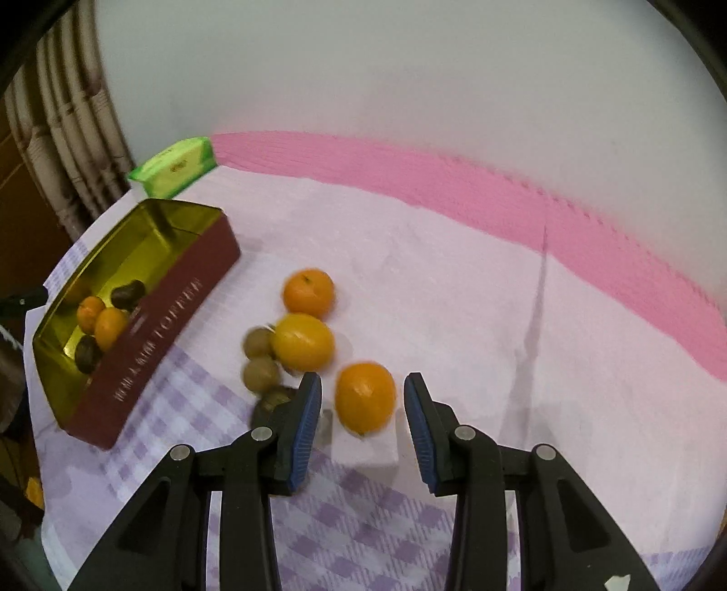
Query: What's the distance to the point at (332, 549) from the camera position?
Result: 4.5 inches.
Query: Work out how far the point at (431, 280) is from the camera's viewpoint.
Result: 8.8 inches.
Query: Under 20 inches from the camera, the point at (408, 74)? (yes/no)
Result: Yes.
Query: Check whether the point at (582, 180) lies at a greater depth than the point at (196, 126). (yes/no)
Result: No.
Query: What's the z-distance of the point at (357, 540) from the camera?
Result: 4.6 inches.
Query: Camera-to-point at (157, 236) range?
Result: 10.9 inches.
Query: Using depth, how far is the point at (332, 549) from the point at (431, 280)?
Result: 8.1 inches.
